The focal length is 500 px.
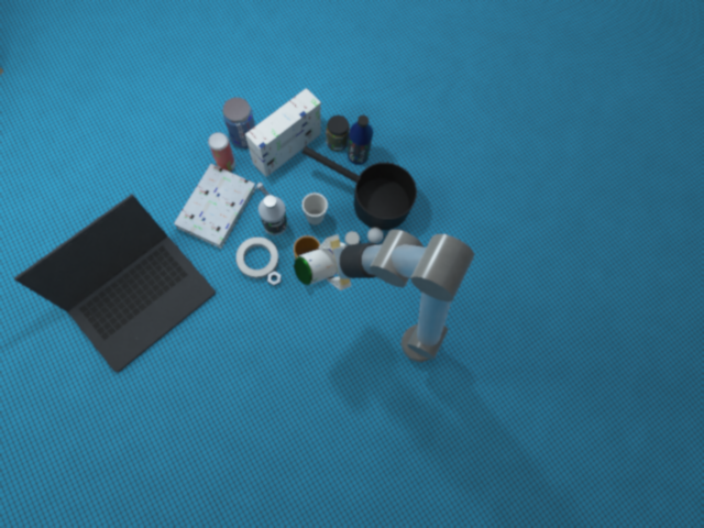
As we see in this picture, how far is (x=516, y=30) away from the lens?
166.6 cm

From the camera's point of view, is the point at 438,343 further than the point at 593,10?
No

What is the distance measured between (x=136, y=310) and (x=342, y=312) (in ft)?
1.768

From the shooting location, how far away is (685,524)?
125.4cm

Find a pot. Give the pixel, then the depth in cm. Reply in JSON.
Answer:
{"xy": [377, 191], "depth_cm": 145.8}

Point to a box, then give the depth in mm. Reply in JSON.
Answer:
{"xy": [285, 132], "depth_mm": 1331}

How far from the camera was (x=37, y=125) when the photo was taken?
1.452m

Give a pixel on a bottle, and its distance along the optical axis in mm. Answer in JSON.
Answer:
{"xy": [273, 215], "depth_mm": 1286}

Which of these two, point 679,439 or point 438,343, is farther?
point 679,439

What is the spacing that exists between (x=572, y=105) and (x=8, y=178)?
5.579 feet

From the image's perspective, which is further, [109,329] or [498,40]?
[498,40]

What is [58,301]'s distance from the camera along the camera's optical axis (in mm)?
1250

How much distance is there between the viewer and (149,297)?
4.324 ft

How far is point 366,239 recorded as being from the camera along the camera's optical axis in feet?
4.652

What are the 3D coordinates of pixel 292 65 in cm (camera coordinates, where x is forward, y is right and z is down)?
(156.9, -18.8, -62.4)

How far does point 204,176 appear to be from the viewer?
1.408m

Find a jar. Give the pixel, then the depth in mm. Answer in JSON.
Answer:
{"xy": [238, 121], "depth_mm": 1338}

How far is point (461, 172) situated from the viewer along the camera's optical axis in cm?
149.9

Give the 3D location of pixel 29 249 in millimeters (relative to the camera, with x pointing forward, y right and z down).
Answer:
(1347, -871, -40)

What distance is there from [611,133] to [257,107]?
1.105 meters

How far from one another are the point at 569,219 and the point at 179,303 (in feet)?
3.719
